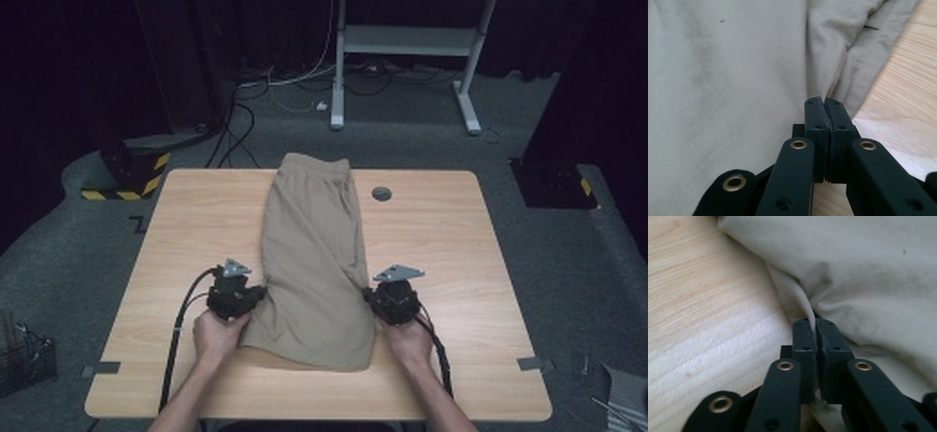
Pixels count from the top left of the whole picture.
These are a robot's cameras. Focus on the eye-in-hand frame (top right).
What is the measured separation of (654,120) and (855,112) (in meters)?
0.119

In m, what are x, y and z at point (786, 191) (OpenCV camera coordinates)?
(-0.001, 0.022, 0.051)

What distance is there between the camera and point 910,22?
15.7cm

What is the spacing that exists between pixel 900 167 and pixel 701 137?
0.092 metres

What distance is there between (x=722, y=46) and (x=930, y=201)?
0.146m

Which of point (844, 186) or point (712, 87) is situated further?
point (712, 87)

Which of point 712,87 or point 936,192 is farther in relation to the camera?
point 712,87

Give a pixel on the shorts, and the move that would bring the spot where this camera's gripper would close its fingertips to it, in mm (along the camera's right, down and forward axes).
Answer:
(827,67), offset (6, -32, 12)

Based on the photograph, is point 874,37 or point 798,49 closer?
point 798,49

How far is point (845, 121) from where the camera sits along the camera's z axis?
82 mm

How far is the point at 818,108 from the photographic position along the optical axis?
0.093 metres

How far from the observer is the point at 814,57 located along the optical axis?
131 mm

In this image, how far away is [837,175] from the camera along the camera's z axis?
0.078 metres

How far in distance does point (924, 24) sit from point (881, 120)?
10.0cm

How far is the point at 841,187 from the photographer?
0.340ft

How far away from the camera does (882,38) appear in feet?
0.494

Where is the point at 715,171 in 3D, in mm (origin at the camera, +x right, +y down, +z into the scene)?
(-36, 30, 96)

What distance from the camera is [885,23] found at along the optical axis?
15.7 centimetres
